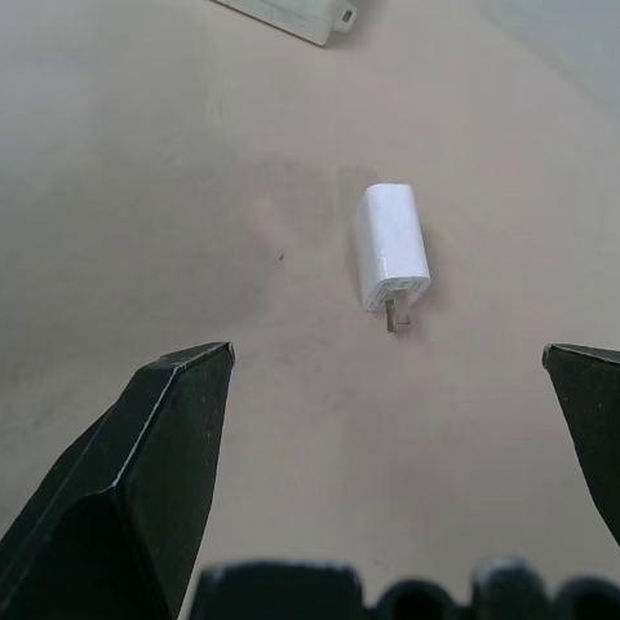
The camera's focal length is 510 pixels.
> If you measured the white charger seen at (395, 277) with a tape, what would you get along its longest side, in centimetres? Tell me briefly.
Estimated 7.0 cm.
